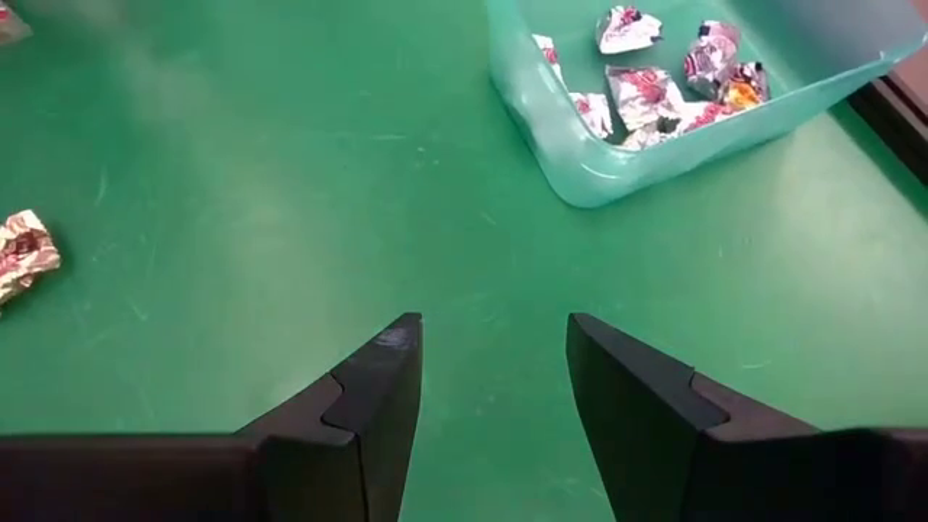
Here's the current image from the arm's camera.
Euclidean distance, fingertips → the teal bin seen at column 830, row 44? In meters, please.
0.276
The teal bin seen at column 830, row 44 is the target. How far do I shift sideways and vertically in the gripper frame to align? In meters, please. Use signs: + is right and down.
(0.190, -0.076)
